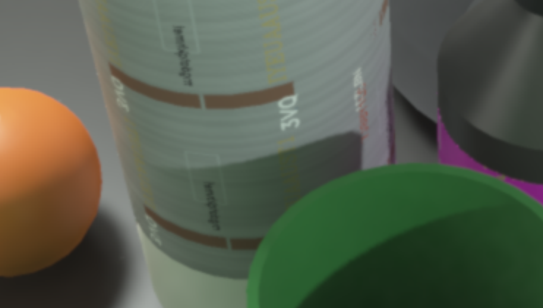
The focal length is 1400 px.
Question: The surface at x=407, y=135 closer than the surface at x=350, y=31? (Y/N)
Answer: N

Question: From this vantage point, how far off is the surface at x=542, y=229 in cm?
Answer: 35.7 centimetres

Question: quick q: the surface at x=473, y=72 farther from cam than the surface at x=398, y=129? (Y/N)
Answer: N

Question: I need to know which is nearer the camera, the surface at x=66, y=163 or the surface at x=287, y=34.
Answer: The surface at x=287, y=34

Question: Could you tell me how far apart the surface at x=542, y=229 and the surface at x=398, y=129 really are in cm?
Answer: 17.1 centimetres

